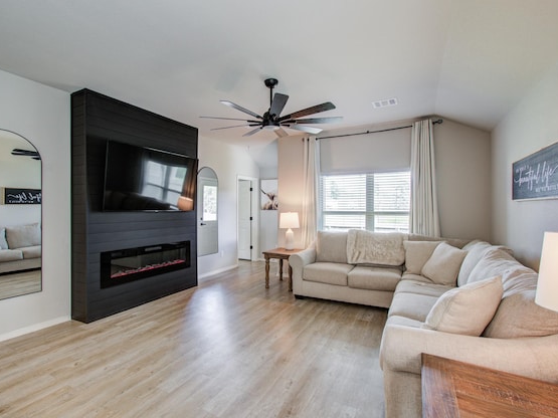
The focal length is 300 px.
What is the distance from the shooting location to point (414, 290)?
3.19 m

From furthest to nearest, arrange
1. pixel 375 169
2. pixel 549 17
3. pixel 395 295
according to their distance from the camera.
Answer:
pixel 375 169
pixel 395 295
pixel 549 17

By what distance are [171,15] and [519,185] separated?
350cm

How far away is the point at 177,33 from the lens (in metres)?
2.33

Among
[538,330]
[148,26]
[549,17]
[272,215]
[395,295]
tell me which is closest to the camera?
[538,330]

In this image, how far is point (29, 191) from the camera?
10.2 ft

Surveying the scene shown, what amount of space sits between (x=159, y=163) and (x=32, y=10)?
2.25 metres

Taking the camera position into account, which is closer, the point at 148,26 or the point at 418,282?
the point at 148,26

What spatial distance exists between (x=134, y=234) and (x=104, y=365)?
73.0 inches

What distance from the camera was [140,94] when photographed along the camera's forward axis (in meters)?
3.58

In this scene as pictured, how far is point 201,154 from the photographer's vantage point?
18.3 ft

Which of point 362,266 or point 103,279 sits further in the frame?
point 362,266

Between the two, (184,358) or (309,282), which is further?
(309,282)

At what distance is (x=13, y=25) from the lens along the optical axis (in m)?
2.19

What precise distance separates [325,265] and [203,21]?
10.9 ft

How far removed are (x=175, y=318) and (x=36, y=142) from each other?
8.35ft

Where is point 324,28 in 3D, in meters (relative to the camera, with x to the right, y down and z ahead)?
(0.34, -1.38, 2.29)

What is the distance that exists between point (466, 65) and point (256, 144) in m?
4.18

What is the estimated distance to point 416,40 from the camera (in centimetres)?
249

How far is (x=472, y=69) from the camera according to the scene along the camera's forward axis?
9.10ft

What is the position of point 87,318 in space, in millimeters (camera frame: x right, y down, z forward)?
(-2219, 1264, 3360)

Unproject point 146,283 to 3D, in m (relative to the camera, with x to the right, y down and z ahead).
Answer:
(-1.88, 1.06, 4.13)

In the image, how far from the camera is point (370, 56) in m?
2.75
